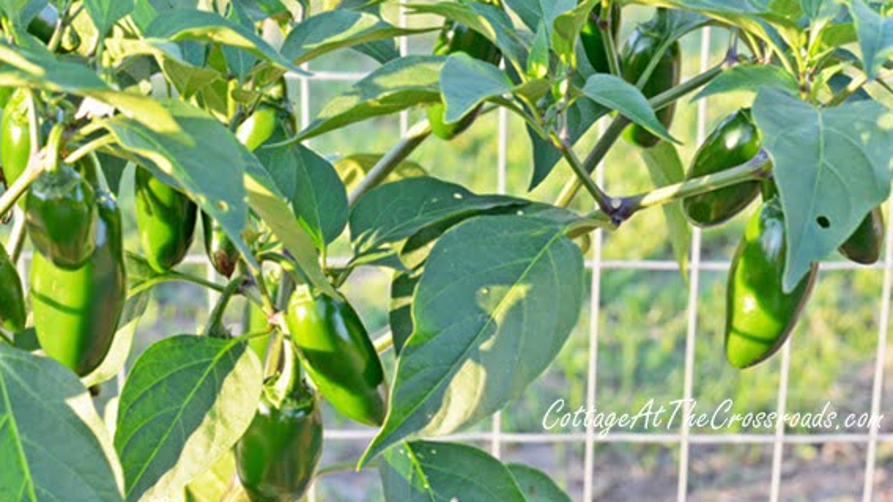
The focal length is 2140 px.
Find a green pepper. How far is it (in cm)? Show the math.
Position in the image: (82, 296)
Endpoints: (63, 364), (111, 195)
Size in the image = √((111 − 63)² + (364 − 195)²) = 176 px
True size ≈ 6.7 cm
Distance from the camera = focal length × true size ÷ size in the image = 2140 × 6.7 ÷ 176 = 81.5 cm
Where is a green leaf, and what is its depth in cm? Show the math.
Position in the image: (482, 321)
Endpoints: (366, 460), (561, 211)
Size in the image = √((561 − 366)² + (460 − 211)²) = 316 px
True size ≈ 11.8 cm
Distance from the camera = focal length × true size ÷ size in the image = 2140 × 11.8 ÷ 316 = 79.9 cm
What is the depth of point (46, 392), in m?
0.783
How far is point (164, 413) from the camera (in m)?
0.833
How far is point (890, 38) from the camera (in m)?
0.756
